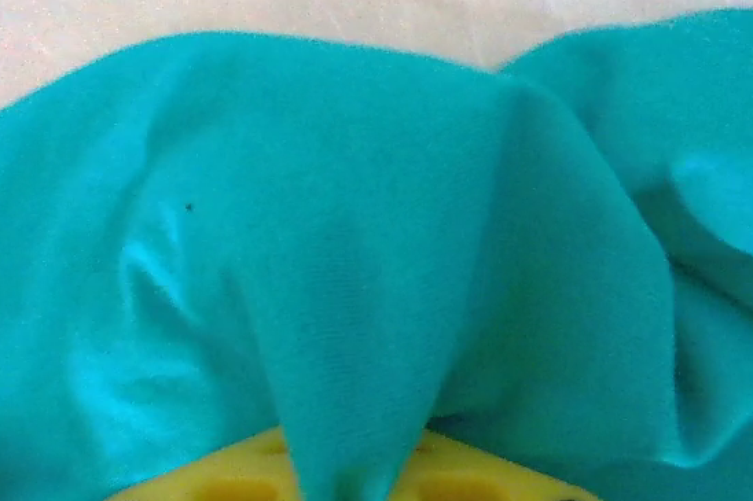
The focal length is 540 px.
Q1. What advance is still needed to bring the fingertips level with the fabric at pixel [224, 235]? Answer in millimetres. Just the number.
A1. 32

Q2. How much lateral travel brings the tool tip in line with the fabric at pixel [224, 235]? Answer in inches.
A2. 1.0 left

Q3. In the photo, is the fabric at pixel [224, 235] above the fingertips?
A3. yes

